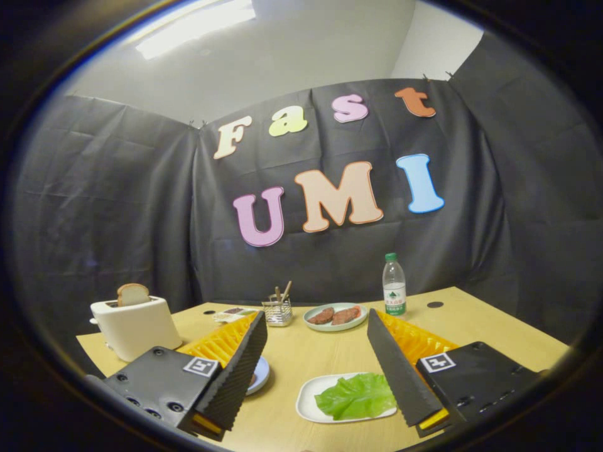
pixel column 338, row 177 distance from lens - 37 in
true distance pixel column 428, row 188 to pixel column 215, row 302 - 52 in
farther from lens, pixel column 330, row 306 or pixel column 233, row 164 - pixel column 233, row 164
